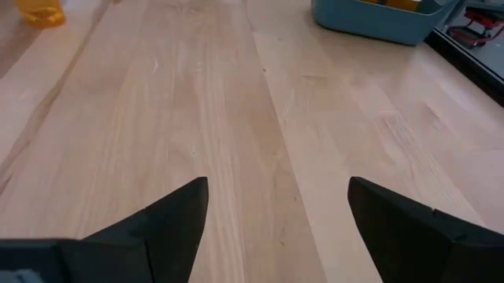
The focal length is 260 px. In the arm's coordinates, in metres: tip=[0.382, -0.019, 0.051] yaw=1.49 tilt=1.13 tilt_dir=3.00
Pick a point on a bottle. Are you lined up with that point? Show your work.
Bottle: pixel (48, 12)
Spot straight below the gripper: (255, 244)
Error right in the image ≈ -0.227 m
Error up in the image ≈ 0.222 m
Image right, in the arm's axes = (cos(yaw), sin(yaw)) = (cos(1.49), sin(1.49)) = (0.081, 0.997)
Image up, in the arm's axes = (-sin(yaw), cos(yaw)) = (-0.997, 0.081)
Move = error right × image right + error up × image up = -0.227 × (0.081, 0.997) + 0.222 × (-0.997, 0.081) = (-0.240, -0.208) m
New position = tip + move = (0.382, -0.019) + (-0.240, -0.208) = (0.142, -0.227) m
Length of the move = √((-0.240)² + (-0.208)²) = 0.318 m
Lined up (within 0.02 m)? 0.318 ≥ 0.02, so no
